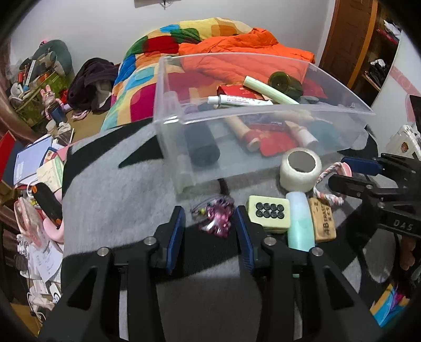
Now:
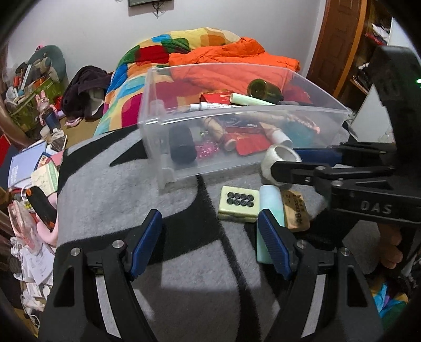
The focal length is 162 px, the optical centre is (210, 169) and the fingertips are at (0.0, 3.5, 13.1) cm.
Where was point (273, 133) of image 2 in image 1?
[299, 133]
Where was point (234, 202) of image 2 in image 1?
[263, 215]
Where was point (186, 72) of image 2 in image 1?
[198, 62]
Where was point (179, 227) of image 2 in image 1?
[201, 240]
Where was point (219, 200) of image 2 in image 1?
[247, 212]
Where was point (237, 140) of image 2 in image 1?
[260, 139]
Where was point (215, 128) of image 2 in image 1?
[236, 125]
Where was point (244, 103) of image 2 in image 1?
[266, 97]
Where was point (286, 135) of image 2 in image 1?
[313, 135]
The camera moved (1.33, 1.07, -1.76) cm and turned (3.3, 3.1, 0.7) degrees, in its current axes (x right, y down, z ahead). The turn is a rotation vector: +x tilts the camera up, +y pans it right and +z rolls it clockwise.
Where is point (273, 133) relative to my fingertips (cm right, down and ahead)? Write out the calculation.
Same point in image 1: (299, 133)
Lens distortion: too large to triangulate
Depth ≈ 14.5 cm
Right of the camera ≈ 6.1 cm
Down from the camera ≈ -3.5 cm
From the fingertips = (right, down, depth) − fingertips = (6.1, -3.5, 14.5) − (0.0, 3.5, 13.1) = (6.1, -7.0, 1.4) cm
Is that point where the fingertips would close? no
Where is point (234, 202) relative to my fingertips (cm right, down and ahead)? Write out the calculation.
Same point in image 1: (263, 215)
Lens distortion: too large to triangulate
Depth ≈ 12.7 cm
Right of the camera = (x − centre x) × depth / focal length = (234 − 210) × 12.7 / 162 = 1.9 cm
Down from the camera = (y − centre y) × depth / focal length = (202 − 169) × 12.7 / 162 = 2.6 cm
From the fingertips = (right, down, depth) − fingertips = (1.9, 2.6, 12.7) − (0.0, 3.5, 13.1) = (1.9, -0.9, -0.4) cm
Is that point where the fingertips would close? yes
